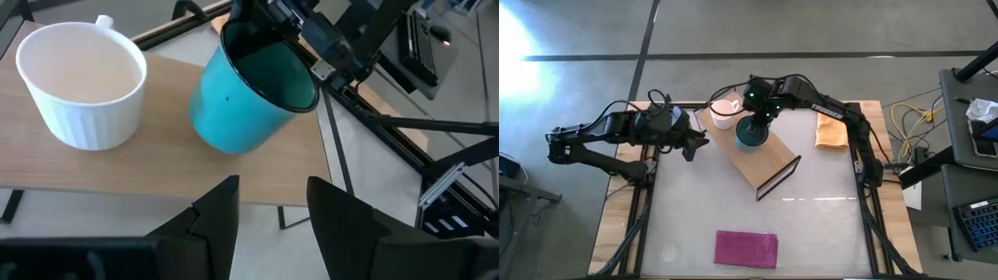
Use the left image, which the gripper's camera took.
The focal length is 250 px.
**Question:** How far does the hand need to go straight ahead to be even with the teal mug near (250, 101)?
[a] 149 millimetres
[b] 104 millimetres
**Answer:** b

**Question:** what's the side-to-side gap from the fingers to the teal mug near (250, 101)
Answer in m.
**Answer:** Left by 0.012 metres

